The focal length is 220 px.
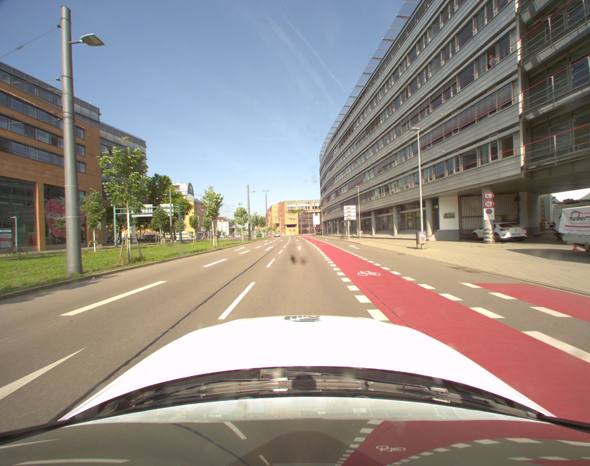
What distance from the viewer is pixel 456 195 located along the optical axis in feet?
71.0

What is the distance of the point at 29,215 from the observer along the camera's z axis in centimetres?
3292

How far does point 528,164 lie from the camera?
13583 mm

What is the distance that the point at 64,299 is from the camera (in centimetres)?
513

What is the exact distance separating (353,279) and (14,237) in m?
48.3

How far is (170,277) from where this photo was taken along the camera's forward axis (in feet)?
24.7

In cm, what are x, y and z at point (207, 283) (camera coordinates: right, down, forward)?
(-271, 152, 652)

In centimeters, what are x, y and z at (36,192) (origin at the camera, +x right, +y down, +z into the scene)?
(-4009, -591, 3365)

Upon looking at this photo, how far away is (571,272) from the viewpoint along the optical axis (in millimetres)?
6674

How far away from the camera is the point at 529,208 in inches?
792

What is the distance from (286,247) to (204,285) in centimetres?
1459

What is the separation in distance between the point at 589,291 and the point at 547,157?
14372 millimetres

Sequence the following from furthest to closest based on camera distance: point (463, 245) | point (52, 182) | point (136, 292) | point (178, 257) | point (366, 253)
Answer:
point (52, 182)
point (463, 245)
point (366, 253)
point (178, 257)
point (136, 292)

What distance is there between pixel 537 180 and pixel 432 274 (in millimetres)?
15242

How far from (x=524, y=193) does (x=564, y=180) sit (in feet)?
14.6

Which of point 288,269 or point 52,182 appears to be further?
point 52,182

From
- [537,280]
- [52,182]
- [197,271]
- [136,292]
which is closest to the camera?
[136,292]

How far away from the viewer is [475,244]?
1593 centimetres

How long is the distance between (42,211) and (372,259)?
4925 centimetres

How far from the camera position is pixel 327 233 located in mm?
64045

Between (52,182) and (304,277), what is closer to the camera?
(304,277)

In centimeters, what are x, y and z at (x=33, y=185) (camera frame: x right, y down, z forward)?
(-4074, -694, 3386)

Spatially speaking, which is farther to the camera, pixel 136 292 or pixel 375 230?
pixel 375 230
